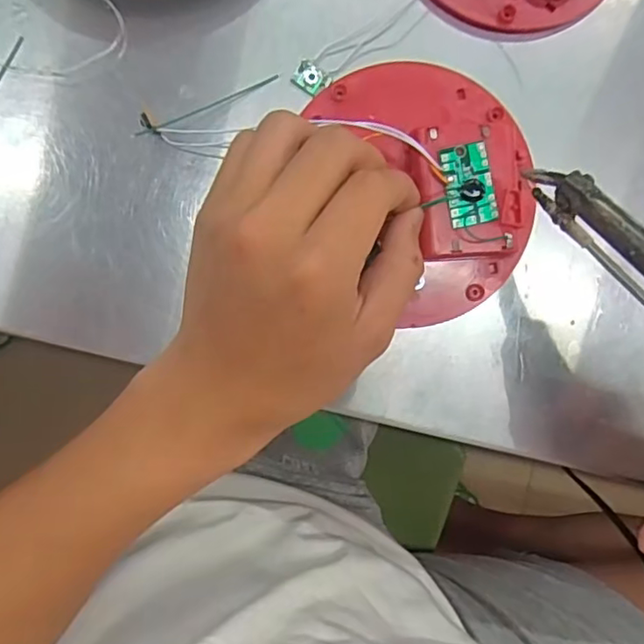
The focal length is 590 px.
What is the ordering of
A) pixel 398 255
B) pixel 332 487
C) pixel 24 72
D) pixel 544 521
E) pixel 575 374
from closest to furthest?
pixel 398 255, pixel 24 72, pixel 575 374, pixel 332 487, pixel 544 521

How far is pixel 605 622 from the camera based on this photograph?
47.6cm

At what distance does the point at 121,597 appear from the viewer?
0.340 metres

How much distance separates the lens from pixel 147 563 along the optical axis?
0.352 meters

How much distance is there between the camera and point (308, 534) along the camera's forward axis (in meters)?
0.381

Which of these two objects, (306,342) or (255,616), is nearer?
(306,342)

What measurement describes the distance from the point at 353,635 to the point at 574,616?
0.254 m

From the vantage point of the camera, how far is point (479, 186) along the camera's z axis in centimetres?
26.9

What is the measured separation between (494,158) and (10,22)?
235 millimetres

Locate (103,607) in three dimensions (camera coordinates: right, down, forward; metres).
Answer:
(-0.124, 0.162, 0.336)

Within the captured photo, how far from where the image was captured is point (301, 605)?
33.2 cm

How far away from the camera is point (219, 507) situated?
37.4 centimetres

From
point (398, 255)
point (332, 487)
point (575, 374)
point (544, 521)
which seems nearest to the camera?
point (398, 255)

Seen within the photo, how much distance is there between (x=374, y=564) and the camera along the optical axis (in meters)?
0.374

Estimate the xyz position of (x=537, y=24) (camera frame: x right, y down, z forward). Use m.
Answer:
(0.105, -0.145, 0.288)

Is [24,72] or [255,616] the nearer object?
[24,72]

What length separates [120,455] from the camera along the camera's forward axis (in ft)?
0.789

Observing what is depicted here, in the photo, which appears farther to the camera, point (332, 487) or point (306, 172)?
point (332, 487)

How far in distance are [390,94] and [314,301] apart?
0.133 meters

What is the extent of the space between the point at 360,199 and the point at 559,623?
1.407ft

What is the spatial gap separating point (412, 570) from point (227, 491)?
0.138 m

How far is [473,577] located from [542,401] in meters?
0.217

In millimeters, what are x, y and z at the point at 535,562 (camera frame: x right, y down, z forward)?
(199, 224, 552)
